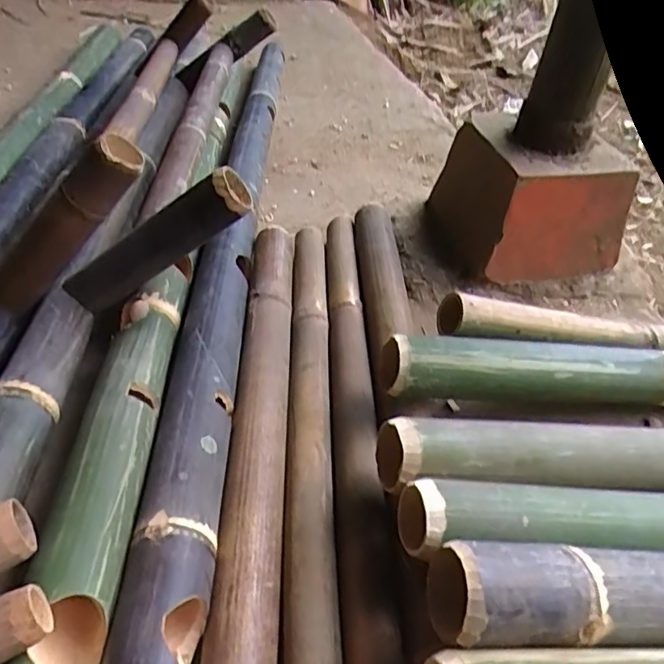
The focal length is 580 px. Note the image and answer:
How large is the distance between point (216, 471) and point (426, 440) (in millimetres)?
194

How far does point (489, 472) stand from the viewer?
0.490 meters

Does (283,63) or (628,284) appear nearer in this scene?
(628,284)

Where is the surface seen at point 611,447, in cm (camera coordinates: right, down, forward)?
(25.4, 10.5, 52.7)

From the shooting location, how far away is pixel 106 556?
1.429 ft

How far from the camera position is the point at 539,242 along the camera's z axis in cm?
77.2

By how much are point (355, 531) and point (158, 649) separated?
184 millimetres

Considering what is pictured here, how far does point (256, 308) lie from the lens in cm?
70.1

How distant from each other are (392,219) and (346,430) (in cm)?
39.1

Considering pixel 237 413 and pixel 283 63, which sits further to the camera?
pixel 283 63

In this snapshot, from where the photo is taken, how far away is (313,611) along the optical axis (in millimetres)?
462

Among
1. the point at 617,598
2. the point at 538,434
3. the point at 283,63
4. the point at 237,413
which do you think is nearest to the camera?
the point at 617,598

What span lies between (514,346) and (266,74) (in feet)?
2.521

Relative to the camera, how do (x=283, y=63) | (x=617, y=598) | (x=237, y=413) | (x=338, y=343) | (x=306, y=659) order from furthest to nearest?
(x=283, y=63), (x=338, y=343), (x=237, y=413), (x=306, y=659), (x=617, y=598)

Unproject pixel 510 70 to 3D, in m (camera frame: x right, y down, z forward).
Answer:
(0.514, -0.751, 1.669)

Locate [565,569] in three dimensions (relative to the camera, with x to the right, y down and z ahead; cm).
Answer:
(16.0, 16.3, 39.7)

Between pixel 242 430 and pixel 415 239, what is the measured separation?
1.384ft

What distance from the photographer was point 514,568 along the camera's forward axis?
0.388 metres

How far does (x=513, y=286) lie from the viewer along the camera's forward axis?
0.804 meters

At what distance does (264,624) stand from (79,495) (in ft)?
0.605

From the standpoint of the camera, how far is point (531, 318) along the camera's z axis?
0.641m

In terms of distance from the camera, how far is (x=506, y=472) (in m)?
0.494

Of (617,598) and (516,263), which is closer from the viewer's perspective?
(617,598)
